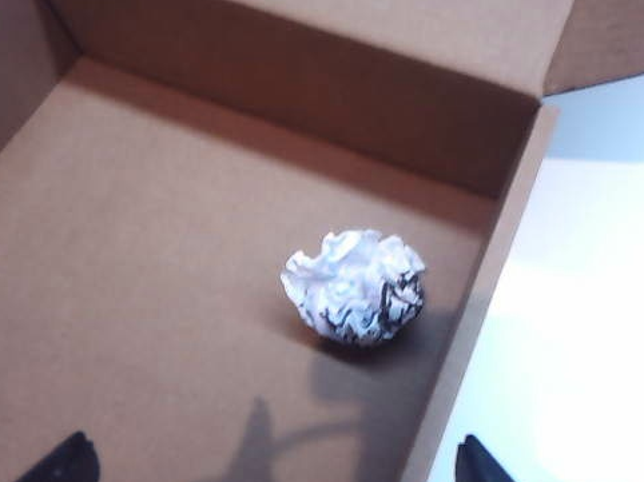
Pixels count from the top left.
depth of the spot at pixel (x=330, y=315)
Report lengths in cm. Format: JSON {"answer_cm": 18.7}
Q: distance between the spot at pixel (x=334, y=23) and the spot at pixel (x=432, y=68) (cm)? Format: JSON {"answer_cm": 3.4}
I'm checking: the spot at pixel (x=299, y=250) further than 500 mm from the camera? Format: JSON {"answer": false}
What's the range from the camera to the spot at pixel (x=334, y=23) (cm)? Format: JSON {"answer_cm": 18.7}
